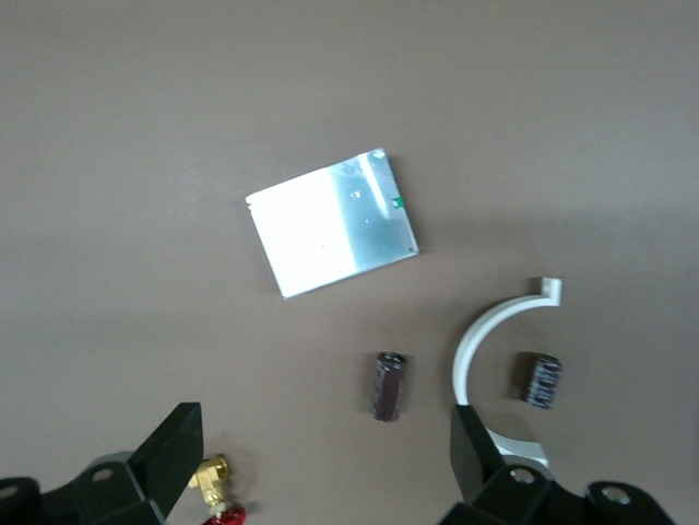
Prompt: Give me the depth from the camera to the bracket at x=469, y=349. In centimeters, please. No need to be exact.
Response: 40 cm

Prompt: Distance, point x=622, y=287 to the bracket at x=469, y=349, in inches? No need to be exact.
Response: 6 in

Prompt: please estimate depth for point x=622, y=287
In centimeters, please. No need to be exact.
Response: 41 cm

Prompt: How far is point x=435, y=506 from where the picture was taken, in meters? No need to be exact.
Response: 0.45 m

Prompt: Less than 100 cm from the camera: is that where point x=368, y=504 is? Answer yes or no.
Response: Yes

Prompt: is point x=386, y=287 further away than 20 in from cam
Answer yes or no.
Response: No

